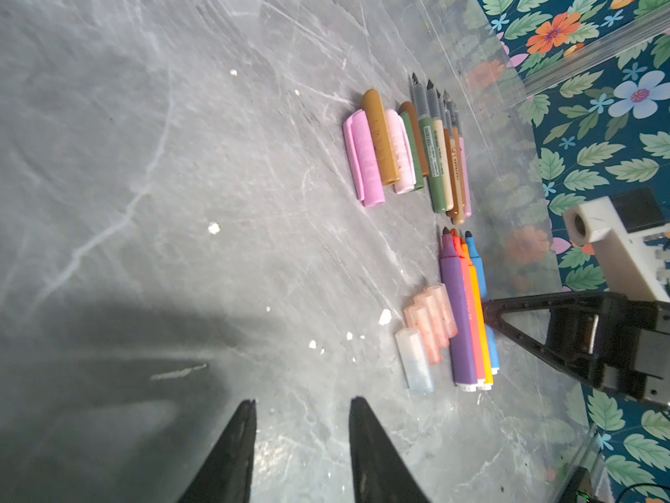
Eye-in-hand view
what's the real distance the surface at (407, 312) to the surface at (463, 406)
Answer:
around 4 inches
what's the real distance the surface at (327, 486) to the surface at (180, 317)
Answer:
around 4 inches
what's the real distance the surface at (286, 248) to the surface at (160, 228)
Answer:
around 2 inches
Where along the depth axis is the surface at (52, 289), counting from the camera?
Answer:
around 3 inches
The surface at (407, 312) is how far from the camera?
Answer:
around 8 inches
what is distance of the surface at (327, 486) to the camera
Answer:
around 5 inches
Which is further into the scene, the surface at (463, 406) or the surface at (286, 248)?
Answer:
the surface at (463, 406)
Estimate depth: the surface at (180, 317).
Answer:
around 4 inches
